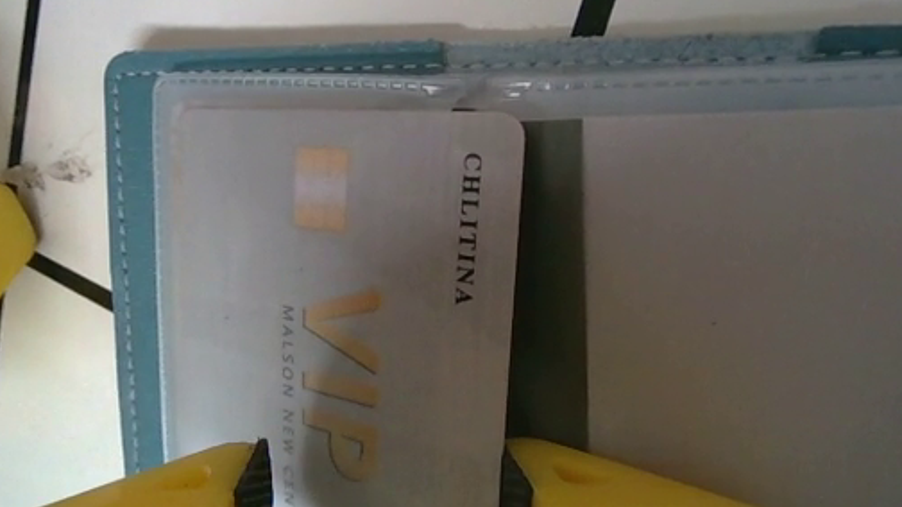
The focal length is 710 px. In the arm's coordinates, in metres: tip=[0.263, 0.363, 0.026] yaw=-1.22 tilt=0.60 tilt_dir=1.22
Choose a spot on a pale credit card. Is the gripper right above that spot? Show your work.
Pale credit card: pixel (367, 317)
Going straight down, the gripper lands at: (381, 478)
Offset right in the picture ≈ 0.000 m
Offset up in the picture ≈ 0.022 m
Picture right, in the arm's axes = (cos(yaw), sin(yaw)) = (cos(-1.22), sin(-1.22)) = (0.344, -0.939)
Picture up, in the arm's axes = (-sin(yaw), cos(yaw)) = (0.939, 0.344)
Move = offset right × picture right + offset up × picture up = 0.000 × (0.344, -0.939) + 0.022 × (0.939, 0.344) = (0.021, 0.008) m
Target = tip + move = (0.263, 0.363) + (0.021, 0.008) = (0.284, 0.371) m
Distance to move = √(0.021² + 0.008²) = 0.022 m
Lined up (within 0.02 m)? 0.022 ≥ 0.02, so no
